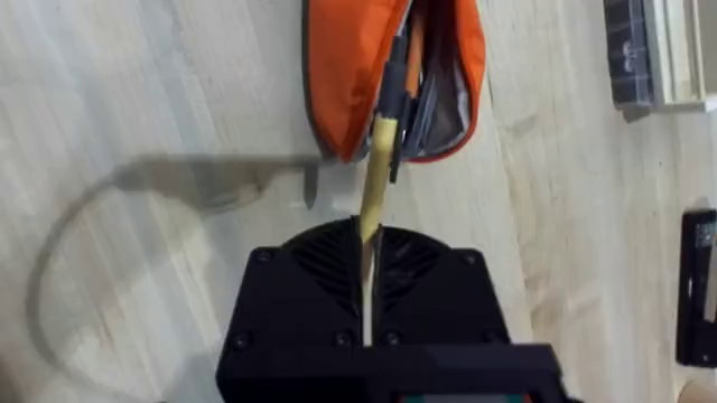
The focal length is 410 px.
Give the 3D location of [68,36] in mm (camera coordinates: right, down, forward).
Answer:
(-182, -99, 253)

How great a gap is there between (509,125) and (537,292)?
0.550 ft

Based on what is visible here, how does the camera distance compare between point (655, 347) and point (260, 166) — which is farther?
point (655, 347)

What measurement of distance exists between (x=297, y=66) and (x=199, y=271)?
0.544 feet

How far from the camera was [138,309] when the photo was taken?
287 millimetres

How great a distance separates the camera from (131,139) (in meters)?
0.27

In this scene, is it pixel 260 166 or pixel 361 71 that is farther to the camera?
pixel 260 166

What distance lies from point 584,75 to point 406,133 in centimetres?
21.3

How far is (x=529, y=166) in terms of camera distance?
0.38m

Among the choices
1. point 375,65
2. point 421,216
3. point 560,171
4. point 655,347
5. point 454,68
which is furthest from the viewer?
point 655,347

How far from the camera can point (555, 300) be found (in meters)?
0.41

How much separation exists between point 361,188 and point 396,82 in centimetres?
16.0

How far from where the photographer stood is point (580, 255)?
0.42m

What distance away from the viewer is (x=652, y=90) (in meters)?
0.37

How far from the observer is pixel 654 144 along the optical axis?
43.3 centimetres

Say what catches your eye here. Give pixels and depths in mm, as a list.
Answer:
- thin yellow pen (376,168): 181 mm
- bag (335,67): 256 mm

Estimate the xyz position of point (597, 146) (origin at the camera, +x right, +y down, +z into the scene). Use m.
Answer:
(0.232, -0.049, 0.406)

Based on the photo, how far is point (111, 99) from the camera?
0.869ft
